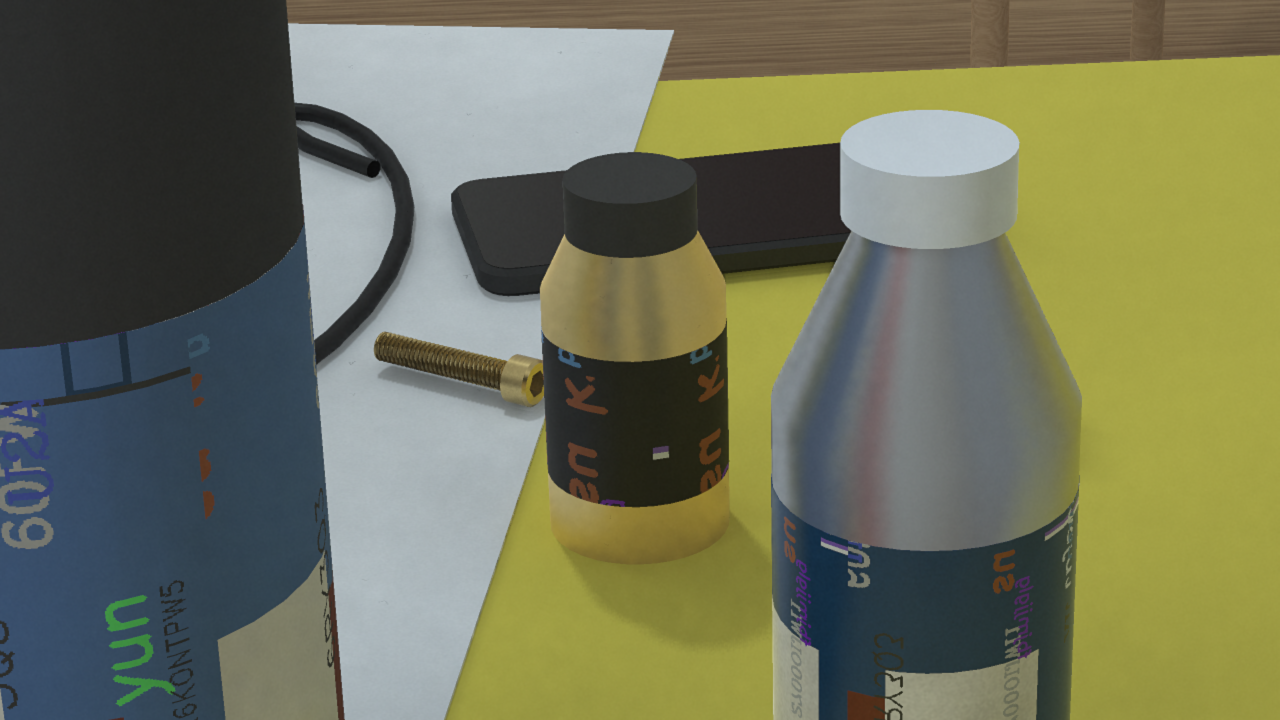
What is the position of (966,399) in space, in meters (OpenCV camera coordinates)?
(0.055, 0.007, 0.521)

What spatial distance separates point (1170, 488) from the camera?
742 millimetres

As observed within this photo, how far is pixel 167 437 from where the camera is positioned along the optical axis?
48.2cm

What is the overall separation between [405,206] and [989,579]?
15.36 inches

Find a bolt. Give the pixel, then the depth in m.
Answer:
[467,366], 0.791 m

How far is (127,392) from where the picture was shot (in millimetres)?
475

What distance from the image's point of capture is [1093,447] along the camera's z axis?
761 mm

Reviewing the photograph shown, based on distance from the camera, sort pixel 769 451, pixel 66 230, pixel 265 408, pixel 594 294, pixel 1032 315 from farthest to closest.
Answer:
pixel 769 451
pixel 594 294
pixel 1032 315
pixel 265 408
pixel 66 230

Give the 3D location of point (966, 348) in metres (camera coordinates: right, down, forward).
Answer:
(0.055, -0.002, 0.521)

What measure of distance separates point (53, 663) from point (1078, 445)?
0.18 metres

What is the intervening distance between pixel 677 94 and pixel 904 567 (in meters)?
0.47

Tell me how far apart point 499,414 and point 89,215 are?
0.33m

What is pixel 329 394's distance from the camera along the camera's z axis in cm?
79.7

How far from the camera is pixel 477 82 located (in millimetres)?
995

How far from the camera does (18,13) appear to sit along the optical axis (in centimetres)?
44.5

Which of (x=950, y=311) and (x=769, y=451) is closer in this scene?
(x=950, y=311)

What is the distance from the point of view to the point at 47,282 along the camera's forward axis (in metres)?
0.46
